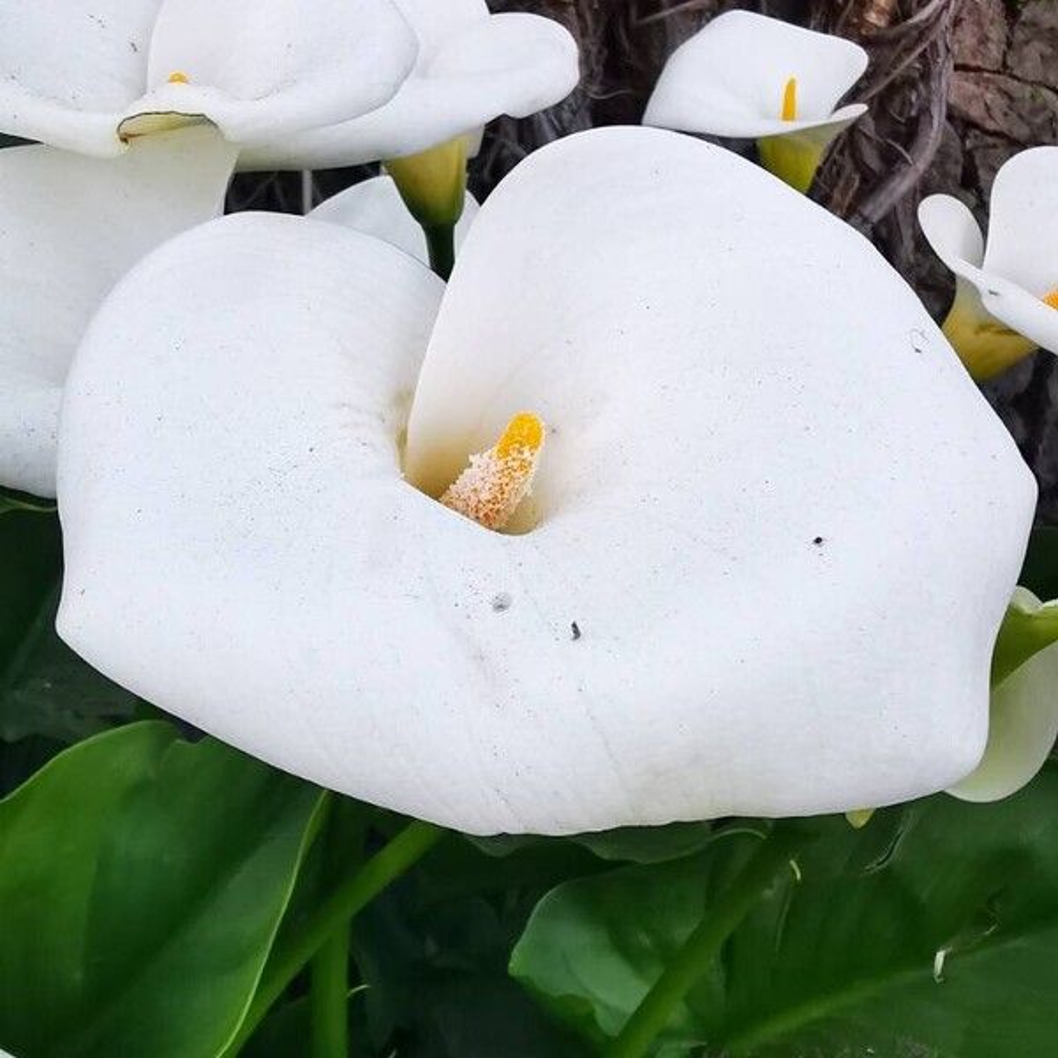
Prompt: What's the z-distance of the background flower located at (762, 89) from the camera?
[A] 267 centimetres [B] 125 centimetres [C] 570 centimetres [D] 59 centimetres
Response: [D]

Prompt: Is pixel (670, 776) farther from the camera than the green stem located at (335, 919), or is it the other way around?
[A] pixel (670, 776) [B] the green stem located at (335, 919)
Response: [B]

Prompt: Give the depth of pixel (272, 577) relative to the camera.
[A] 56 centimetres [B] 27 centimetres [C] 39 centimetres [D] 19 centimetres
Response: [C]

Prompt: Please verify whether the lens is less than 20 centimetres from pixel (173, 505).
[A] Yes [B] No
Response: [B]

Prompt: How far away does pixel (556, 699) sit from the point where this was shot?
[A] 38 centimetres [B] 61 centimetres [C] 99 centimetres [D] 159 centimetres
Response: [A]

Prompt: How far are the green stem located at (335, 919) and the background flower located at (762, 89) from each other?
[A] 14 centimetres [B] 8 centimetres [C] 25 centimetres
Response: [C]

